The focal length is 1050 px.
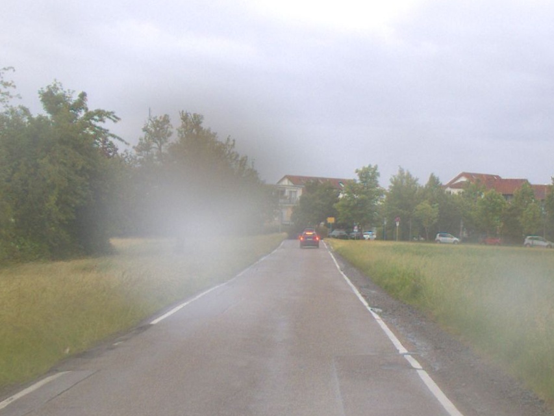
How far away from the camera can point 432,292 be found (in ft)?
77.9

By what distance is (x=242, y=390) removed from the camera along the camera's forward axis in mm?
10600

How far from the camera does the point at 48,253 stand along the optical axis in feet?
155

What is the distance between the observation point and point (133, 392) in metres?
10.6

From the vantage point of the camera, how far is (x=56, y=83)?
58283mm

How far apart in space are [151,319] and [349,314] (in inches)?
160

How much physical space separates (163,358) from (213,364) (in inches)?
38.9

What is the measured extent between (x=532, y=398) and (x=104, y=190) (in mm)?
41498

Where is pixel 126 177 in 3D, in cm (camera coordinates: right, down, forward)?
(-818, -158, 5800)

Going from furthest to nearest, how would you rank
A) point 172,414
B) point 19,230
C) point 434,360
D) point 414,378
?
point 19,230
point 434,360
point 414,378
point 172,414

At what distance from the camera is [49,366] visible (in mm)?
13169

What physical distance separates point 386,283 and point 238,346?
60.5 feet

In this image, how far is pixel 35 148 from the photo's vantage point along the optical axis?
160 ft

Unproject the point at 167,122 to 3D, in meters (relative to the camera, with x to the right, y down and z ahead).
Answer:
(-6.58, -4.90, 63.89)

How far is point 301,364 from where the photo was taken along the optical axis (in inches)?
509

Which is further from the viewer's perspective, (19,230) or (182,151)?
(182,151)

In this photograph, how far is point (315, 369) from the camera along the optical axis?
12380 mm

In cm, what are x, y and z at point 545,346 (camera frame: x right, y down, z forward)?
(302, 149, 1163)

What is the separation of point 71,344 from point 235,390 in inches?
206

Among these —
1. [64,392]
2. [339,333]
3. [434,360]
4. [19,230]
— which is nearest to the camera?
[64,392]

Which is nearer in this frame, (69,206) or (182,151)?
(69,206)

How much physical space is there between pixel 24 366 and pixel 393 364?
453cm

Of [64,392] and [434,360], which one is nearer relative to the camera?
[64,392]
